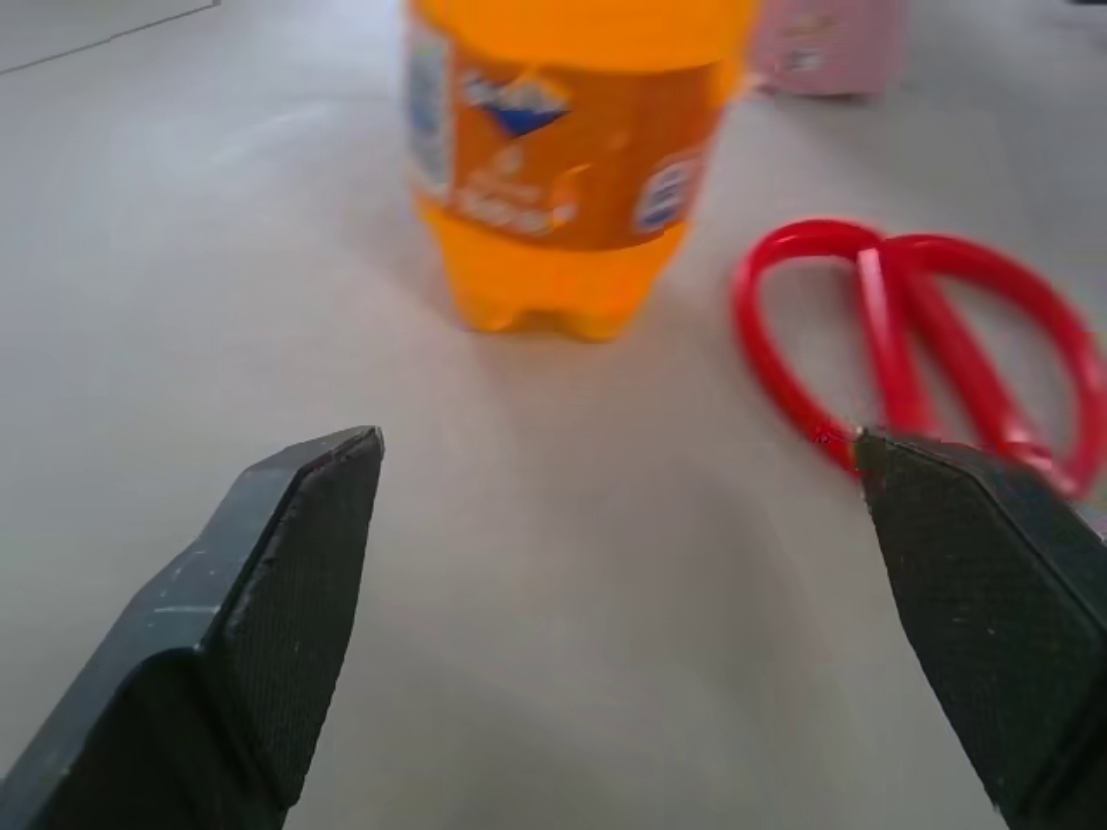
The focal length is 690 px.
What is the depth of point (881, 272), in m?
0.168
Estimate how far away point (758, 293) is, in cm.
17.0
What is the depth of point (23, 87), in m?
0.202
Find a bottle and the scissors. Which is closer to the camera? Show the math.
Bottle: pixel (563, 116), depth ≈ 10.9 cm
Scissors: pixel (902, 298), depth ≈ 16.7 cm
Comparison: 10.9 < 16.7
Closer to the camera: bottle
